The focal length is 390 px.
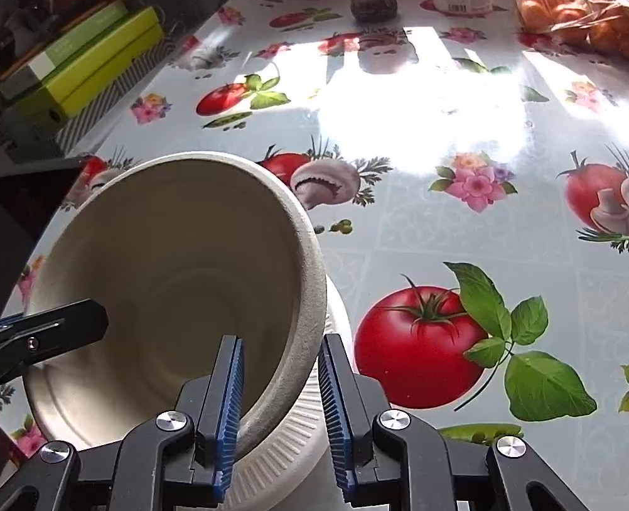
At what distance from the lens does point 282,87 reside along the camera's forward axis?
386 millimetres

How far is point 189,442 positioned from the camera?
7.4 centimetres

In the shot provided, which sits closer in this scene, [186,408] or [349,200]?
[186,408]

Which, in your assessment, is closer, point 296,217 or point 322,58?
point 296,217

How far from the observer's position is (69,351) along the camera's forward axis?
0.465 feet

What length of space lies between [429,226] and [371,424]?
0.553 feet

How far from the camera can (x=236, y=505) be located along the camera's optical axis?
0.435ft

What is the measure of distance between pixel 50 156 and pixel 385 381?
0.591 meters

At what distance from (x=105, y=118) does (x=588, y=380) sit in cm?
65.1

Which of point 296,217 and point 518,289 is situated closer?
point 296,217

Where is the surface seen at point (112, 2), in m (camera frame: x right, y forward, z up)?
(-0.360, 0.524, 0.469)

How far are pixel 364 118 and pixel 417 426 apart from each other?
0.926 feet

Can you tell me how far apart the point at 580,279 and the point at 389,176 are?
146mm

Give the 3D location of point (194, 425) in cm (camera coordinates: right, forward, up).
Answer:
(-2.6, 7.7, -3.8)

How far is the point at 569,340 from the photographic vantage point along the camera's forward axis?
164 millimetres

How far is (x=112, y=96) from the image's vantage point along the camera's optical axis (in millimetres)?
533

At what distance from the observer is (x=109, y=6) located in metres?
0.516

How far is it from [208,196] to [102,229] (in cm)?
5.5

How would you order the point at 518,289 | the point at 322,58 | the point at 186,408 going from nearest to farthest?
the point at 186,408, the point at 518,289, the point at 322,58

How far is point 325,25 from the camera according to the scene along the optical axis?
1.600ft

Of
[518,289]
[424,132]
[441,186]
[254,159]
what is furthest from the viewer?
[254,159]

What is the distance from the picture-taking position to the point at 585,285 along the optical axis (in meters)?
0.177

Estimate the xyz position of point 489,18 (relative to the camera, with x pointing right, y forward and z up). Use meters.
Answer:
(0.238, 0.397, 0.304)
